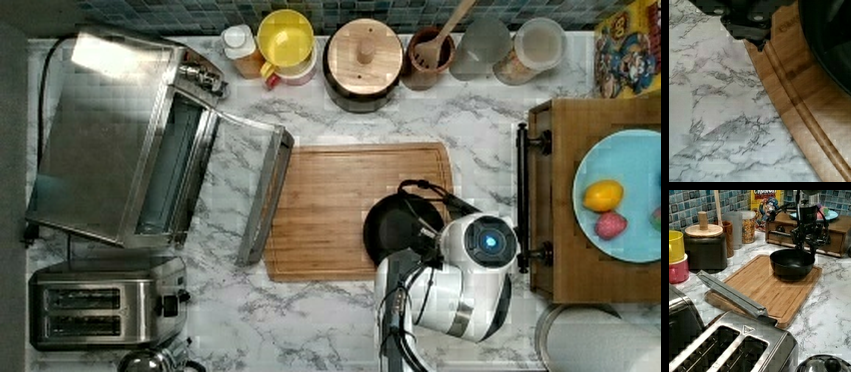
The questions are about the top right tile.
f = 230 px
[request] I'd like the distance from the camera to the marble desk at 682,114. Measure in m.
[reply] 0.239 metres
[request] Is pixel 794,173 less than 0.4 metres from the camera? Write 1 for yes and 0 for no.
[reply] 1
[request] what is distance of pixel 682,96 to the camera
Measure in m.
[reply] 0.243 metres
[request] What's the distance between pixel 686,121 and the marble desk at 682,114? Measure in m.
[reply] 0.008 metres
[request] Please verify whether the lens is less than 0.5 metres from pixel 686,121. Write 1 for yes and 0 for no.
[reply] 1
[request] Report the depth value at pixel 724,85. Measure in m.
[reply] 0.241 metres
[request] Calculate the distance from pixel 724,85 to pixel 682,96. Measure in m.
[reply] 0.047 metres
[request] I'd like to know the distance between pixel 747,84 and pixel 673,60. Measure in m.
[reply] 0.086 metres
